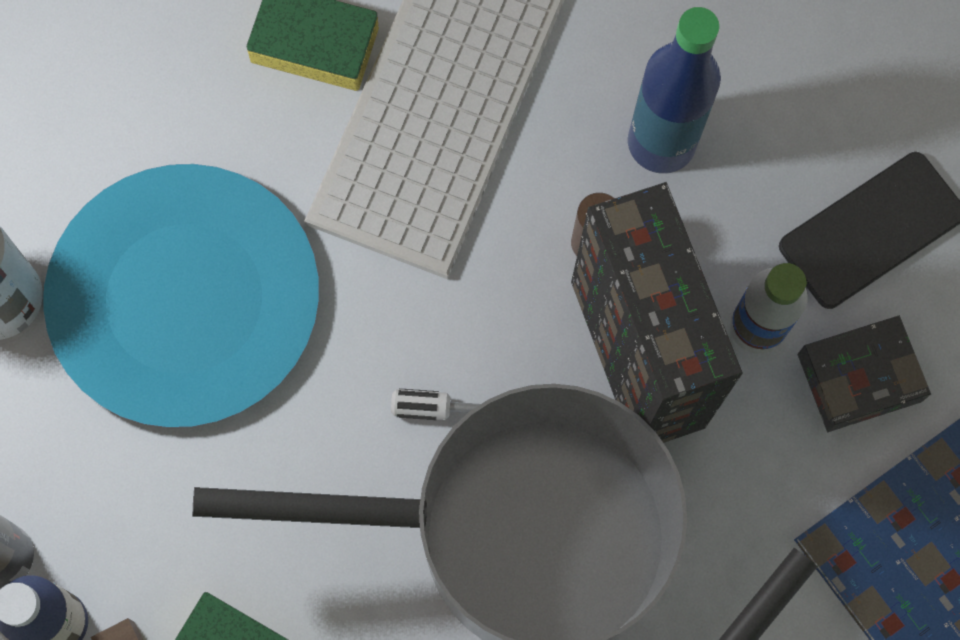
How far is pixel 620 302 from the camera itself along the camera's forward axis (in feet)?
4.18

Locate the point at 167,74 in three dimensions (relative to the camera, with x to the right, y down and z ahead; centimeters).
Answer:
(-27.1, -21.3, 150.7)

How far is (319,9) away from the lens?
1491mm

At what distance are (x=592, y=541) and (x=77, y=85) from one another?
591mm

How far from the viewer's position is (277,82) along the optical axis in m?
1.51

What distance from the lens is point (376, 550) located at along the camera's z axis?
1399 mm

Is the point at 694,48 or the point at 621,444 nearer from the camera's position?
the point at 694,48

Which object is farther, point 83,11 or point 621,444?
point 83,11

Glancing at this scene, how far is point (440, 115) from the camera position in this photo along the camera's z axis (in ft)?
4.86

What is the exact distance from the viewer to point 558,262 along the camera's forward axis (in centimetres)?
146.7

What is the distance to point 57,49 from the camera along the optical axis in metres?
1.51

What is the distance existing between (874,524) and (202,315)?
1.889 ft

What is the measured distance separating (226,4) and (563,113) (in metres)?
0.31

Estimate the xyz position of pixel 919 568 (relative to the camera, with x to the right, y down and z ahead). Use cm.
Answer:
(35.2, 19.9, 138.8)

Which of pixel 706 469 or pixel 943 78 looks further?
pixel 943 78

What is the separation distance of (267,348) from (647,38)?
431 millimetres

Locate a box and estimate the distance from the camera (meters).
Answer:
(653,313), 1.255 meters

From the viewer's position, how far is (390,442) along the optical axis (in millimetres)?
1423
